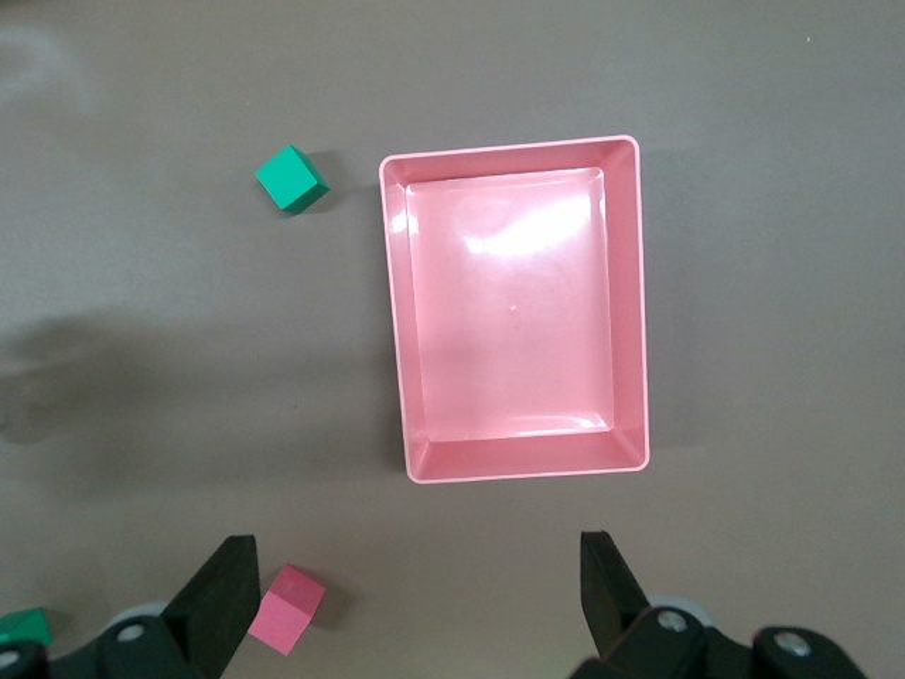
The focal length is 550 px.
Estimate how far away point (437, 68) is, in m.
0.589
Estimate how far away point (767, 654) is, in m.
0.093
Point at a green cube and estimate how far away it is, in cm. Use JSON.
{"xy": [290, 177], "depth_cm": 56.7}
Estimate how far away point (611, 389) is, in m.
0.628
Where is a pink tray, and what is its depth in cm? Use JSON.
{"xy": [514, 241], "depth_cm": 61.0}
